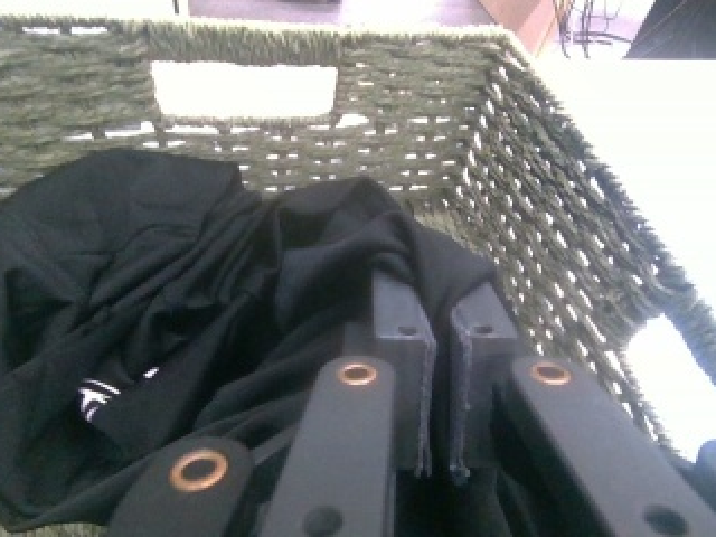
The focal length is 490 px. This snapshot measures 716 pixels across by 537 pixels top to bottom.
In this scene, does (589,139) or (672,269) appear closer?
(672,269)

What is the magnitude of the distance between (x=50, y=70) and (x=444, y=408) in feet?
0.67

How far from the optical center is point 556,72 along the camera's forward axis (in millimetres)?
500

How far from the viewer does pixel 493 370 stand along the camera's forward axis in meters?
0.08

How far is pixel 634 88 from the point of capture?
50.7 cm

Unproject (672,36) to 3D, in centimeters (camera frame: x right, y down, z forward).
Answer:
(89.8, -66.2, 135.1)

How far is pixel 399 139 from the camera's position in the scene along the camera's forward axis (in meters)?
0.27

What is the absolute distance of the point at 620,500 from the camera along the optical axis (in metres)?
0.05

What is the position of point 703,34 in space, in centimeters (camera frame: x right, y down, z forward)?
(97.8, -66.2, 133.5)

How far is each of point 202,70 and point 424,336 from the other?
396 mm

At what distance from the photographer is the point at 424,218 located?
0.31 metres

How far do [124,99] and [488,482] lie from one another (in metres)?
0.21

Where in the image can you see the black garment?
(155,278)

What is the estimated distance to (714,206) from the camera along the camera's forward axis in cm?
37.7

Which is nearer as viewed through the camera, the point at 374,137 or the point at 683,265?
the point at 683,265

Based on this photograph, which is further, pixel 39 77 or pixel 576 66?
pixel 576 66

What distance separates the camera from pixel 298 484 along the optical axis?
0.171ft

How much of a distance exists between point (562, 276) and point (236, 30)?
178 millimetres
